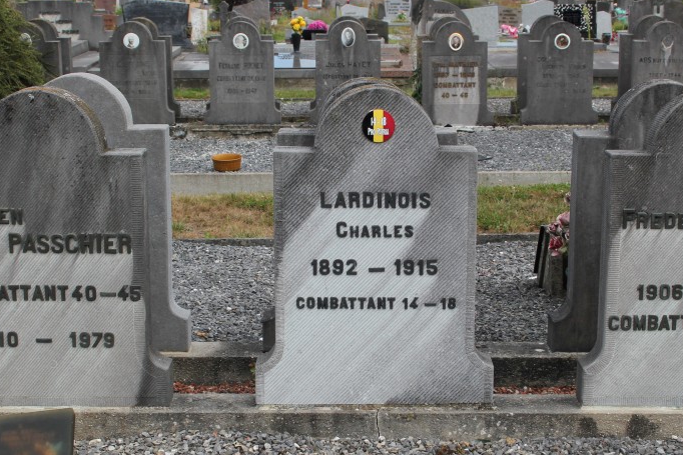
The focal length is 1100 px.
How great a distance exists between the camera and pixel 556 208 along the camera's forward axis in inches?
412

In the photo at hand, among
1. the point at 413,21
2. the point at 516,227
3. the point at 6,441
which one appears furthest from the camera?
the point at 413,21

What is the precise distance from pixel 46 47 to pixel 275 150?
1179cm

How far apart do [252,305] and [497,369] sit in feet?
6.93

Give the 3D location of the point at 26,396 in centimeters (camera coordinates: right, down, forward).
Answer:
(-150, 81, 525)

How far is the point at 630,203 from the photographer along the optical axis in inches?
199

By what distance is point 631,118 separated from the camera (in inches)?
248

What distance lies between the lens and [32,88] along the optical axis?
16.7ft

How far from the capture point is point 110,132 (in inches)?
254

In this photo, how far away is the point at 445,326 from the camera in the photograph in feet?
17.1

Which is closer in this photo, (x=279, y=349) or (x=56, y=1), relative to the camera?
(x=279, y=349)

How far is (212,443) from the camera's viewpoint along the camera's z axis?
197 inches

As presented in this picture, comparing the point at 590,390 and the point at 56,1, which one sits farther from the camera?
the point at 56,1

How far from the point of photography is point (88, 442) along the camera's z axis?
507cm

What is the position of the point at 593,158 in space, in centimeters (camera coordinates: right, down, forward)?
(148, -41, 642)

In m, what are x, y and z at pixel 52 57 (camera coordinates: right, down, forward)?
(-4.18, -2.46, 16.15)

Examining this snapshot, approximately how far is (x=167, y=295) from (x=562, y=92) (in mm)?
11149

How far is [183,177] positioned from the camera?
38.1ft

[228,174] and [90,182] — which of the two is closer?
[90,182]

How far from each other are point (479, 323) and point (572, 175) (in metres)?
1.18

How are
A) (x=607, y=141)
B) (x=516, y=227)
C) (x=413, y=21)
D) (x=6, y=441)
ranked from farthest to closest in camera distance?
(x=413, y=21), (x=516, y=227), (x=607, y=141), (x=6, y=441)

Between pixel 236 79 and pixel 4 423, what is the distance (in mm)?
11947

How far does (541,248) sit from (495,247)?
123cm
